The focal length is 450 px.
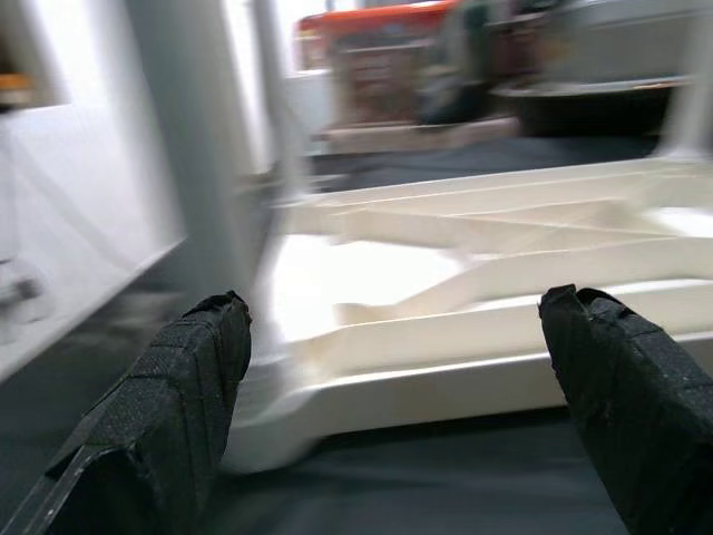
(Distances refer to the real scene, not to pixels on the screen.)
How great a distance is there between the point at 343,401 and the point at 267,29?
1.160ft

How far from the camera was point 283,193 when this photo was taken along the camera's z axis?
1.524ft

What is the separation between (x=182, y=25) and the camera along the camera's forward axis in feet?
0.48

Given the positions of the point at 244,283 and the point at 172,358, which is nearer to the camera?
the point at 172,358

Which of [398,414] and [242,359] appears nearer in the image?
[242,359]

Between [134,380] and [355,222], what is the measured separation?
361 millimetres

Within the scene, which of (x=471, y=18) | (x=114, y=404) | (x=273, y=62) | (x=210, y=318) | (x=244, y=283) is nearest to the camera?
(x=114, y=404)

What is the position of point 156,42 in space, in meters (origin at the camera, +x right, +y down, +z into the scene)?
(-0.065, -0.071, 0.144)

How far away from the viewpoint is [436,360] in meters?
0.24

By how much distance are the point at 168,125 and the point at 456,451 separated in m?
0.19

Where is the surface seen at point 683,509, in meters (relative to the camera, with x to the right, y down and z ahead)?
(0.046, 0.035, 0.064)

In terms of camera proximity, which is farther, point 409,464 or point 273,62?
point 273,62

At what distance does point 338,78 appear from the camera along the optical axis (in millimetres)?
1142

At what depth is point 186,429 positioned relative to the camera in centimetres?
7.1

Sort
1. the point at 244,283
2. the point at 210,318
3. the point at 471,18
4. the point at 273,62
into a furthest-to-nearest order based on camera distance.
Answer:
the point at 471,18 > the point at 273,62 > the point at 244,283 > the point at 210,318

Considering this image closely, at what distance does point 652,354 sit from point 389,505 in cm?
15.6

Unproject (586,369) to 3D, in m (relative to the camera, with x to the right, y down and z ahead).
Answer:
(0.044, 0.020, 0.086)

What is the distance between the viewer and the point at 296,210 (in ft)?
1.49

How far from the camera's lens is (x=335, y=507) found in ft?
0.64

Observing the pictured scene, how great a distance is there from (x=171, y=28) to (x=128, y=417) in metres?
0.13

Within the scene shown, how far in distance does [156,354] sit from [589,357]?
0.08 meters

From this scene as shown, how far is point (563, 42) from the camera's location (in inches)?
34.14

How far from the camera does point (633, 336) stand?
7.6 centimetres
